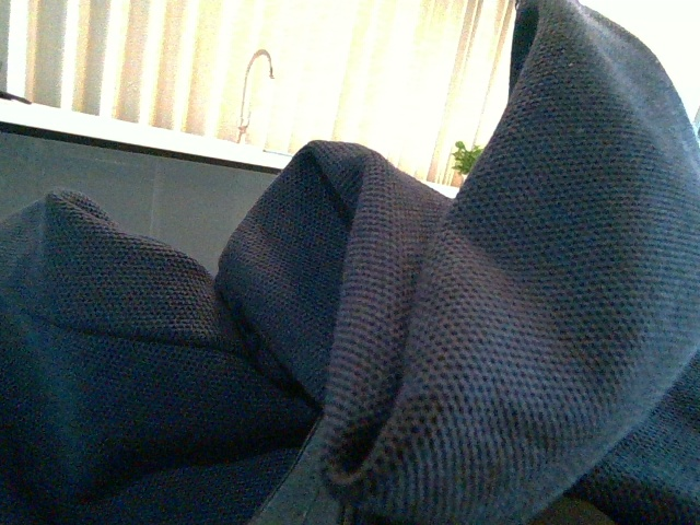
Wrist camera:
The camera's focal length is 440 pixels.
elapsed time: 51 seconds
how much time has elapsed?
51 seconds have elapsed.

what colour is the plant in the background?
the plant is green.

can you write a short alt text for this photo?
a close-up of dark blue textured fabric bunched up in front of a kitchen counter with a curved tap.

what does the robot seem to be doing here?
handling a piece of fabric

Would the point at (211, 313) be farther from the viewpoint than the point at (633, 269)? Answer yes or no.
Yes

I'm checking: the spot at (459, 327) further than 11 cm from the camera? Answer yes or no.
No

